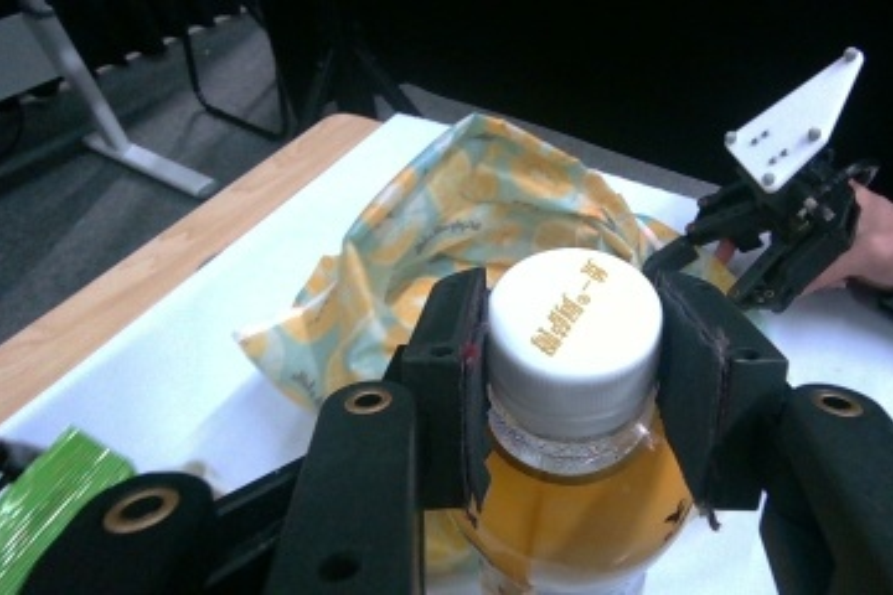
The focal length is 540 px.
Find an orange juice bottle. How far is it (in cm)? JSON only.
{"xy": [576, 519], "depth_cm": 10.0}
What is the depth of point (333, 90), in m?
1.449
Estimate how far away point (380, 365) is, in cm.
22.4
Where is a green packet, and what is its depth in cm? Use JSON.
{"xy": [78, 469], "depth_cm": 17.7}
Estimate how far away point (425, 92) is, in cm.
171.5
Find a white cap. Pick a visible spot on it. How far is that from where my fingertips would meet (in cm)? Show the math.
Where the fingertips would meet: at (569, 307), depth ≈ 11.2 cm
White cap: at (574, 303), depth ≈ 9.5 cm
Forward = object depth - fingertip depth = 9.5 - 11.2 = -1.7 cm
Right of the fingertips ≈ 0.0 cm
Down from the fingertips ≈ -0.1 cm
Straight-line distance = √(forward² + right² + down²) = √((-1.7)² + 0.0² + (-0.1)²) = 1.7 cm
